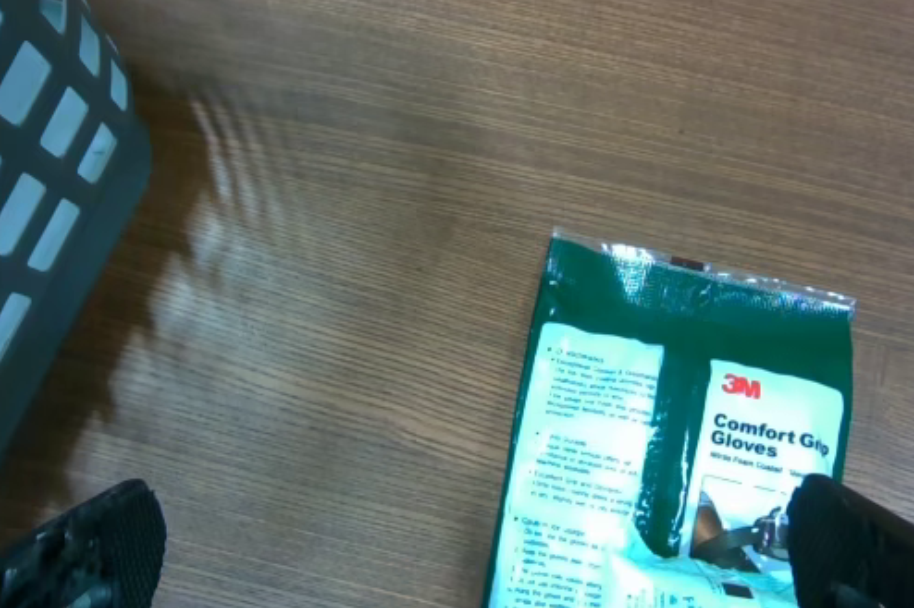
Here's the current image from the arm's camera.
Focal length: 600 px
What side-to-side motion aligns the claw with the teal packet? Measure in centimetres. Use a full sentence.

Laterally, the teal packet lies away from the gripper tips by 8.7 cm to the right.

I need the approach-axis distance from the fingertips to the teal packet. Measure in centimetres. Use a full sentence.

Along the tool axis, the teal packet sits beyond the tool tip by 13.4 cm.

